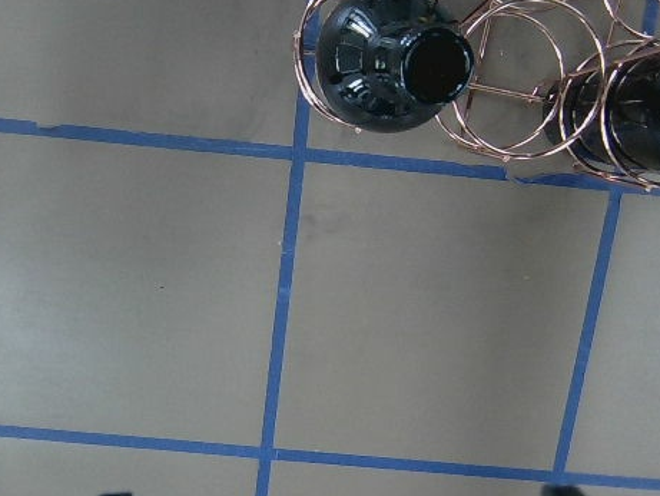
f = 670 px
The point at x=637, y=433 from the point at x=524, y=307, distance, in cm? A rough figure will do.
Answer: ~15 cm
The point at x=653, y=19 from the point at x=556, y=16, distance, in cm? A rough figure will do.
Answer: ~7 cm
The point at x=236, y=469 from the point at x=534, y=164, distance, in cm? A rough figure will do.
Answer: ~33 cm
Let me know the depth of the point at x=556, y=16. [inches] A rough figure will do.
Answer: That's 19 in.
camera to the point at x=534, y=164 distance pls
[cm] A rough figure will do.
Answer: 50 cm.
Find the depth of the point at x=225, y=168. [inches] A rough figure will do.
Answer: Somewhere near 19 in.
